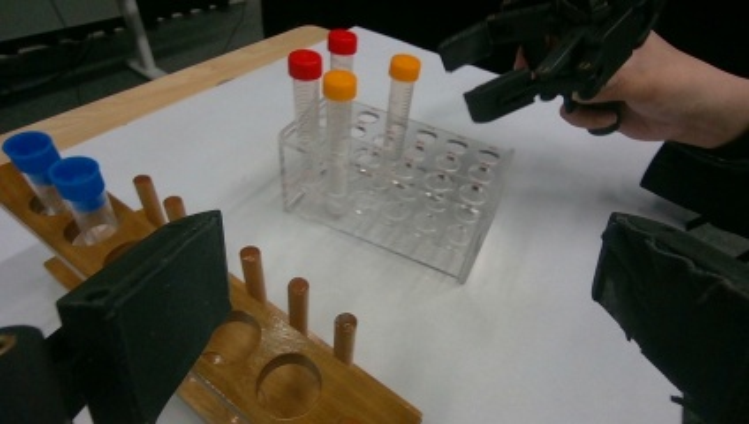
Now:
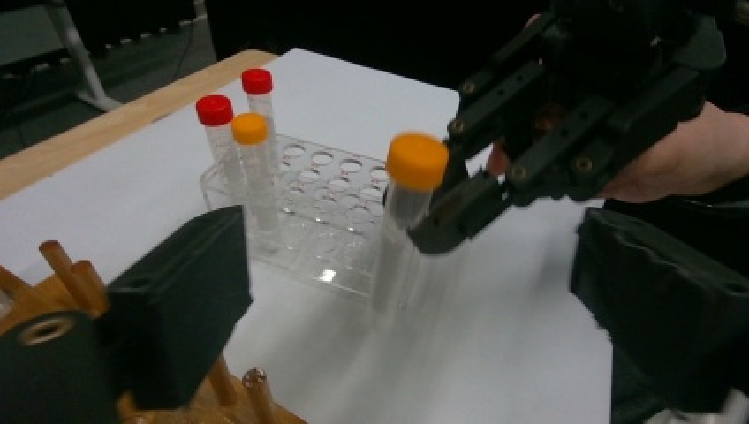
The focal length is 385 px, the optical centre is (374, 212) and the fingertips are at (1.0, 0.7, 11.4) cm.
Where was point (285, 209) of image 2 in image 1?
[361, 171]
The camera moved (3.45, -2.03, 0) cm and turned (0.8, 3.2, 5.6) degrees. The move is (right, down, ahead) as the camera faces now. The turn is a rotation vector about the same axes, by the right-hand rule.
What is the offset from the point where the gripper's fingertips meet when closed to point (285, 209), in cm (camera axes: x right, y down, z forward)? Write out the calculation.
Same point in image 1: (361, 171)
Lens distortion: small
Without the rotation = (361, 171) rotated by (-0.8, -3.2, -5.6) degrees = (336, 179)
Disparity in x = 336 - 285 = 51 px
Pixels from centre = 336 - 374 = -38 px
Depth = (focal length · move right - pixels from centre · move ahead) / disparity = (385 · 3.45 - (-38) · 0) / 51 = (1328.25 - 0) / 51 = 1328.25 / 51 = 26.0 cm
Right of the camera = (x - centre x) · depth / focal length = (285 - 374) · 26.0 / 385 = -6.0 cm
Down from the camera = (y - centre y) · depth / focal length = (209 - 212) · 26.0 / 385 = -0.2 cm
From the fingertips = (right, down, depth) - fingertips = (-6.0, -0.2, 26.0) - (1.0, 0.7, 11.4) = (-7.0, -0.9, 14.6) cm
Would the fingertips close on that exact spot? no
